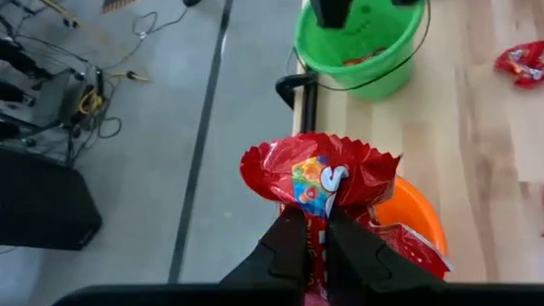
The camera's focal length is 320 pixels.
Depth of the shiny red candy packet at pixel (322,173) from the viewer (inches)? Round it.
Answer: 4 inches
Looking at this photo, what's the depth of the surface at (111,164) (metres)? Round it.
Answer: 2.28 metres
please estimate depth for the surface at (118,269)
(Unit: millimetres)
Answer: 1895 millimetres
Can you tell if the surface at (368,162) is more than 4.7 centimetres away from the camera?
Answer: Yes
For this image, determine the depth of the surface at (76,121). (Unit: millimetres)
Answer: 2726 millimetres
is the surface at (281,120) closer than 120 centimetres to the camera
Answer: No
